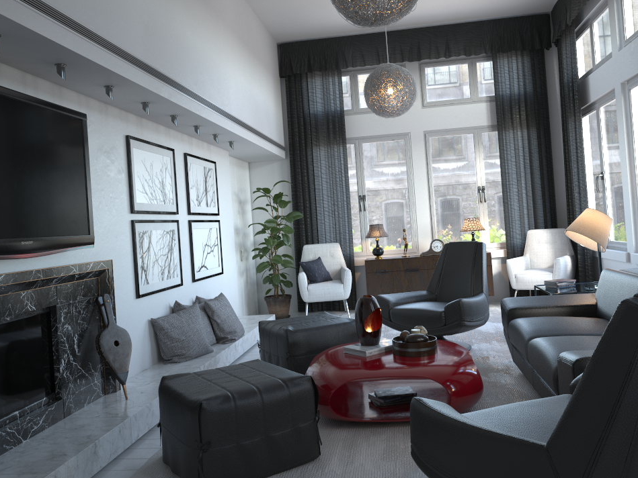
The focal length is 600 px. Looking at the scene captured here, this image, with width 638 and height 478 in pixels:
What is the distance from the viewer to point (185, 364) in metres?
4.12

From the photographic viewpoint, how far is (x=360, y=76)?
721cm

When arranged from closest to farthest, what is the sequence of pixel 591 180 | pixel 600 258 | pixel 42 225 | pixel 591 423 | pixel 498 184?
pixel 591 423 < pixel 42 225 < pixel 600 258 < pixel 591 180 < pixel 498 184

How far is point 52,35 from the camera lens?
249cm

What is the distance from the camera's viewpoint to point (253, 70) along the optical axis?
235 inches

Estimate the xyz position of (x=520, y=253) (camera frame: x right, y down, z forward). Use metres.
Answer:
(2.33, 0.17, 6.86)

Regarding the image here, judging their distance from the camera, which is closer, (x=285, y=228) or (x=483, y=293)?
(x=483, y=293)

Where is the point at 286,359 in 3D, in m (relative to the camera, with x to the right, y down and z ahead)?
(-0.21, 0.79, 3.92)

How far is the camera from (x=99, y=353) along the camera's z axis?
3280 millimetres

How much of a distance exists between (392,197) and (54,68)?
4839mm

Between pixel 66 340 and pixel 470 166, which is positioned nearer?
pixel 66 340

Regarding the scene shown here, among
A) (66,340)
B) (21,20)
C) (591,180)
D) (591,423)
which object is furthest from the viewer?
(591,180)

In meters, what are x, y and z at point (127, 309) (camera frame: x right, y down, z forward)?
(-1.22, 0.45, 3.84)

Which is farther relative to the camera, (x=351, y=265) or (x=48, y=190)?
(x=351, y=265)

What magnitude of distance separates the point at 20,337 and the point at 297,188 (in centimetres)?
471

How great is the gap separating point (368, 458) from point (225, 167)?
4067 mm

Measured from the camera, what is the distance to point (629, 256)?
5223 mm

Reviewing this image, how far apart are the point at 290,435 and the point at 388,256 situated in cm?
479

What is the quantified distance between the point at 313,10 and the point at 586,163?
336 centimetres

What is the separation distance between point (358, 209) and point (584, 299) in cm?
361

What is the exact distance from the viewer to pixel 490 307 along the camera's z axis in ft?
21.5

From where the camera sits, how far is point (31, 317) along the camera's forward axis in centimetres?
290

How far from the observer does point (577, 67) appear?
5.99m
